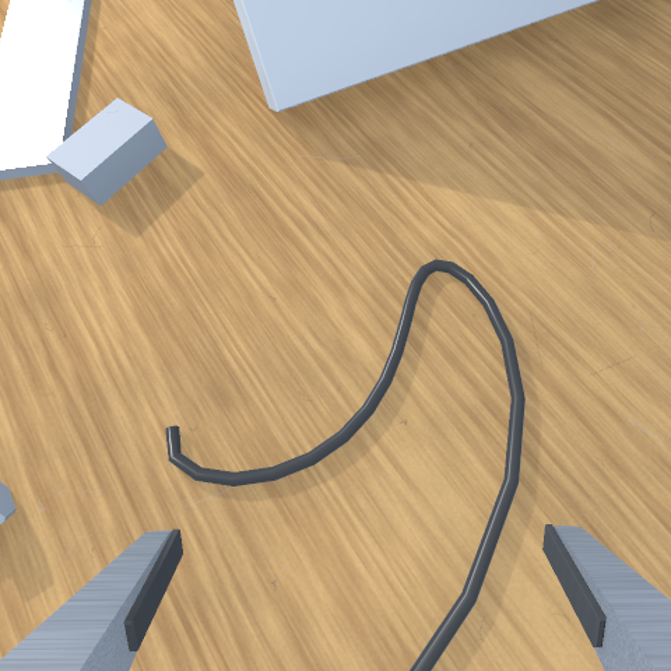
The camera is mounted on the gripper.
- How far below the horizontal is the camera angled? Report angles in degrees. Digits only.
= 65
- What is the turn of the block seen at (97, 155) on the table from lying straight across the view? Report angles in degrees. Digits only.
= 52
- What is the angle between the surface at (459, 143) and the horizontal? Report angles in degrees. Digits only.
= 0
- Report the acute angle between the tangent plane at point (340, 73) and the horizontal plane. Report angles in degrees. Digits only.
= 56
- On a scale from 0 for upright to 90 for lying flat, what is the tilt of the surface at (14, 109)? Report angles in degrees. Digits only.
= 90
